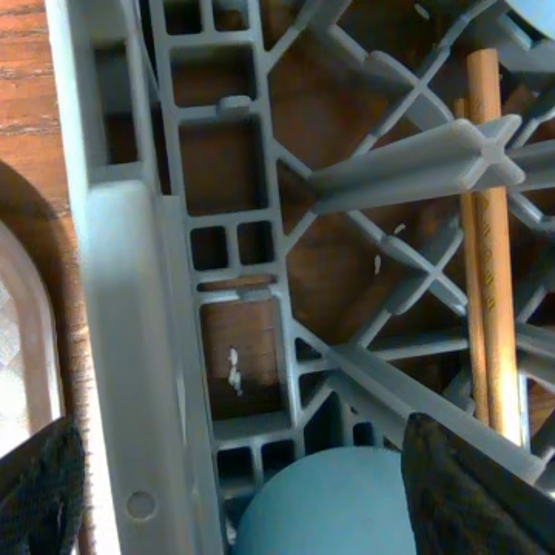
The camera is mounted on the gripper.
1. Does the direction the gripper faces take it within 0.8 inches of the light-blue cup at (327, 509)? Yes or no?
no
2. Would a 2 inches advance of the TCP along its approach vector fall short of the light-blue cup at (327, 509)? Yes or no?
no
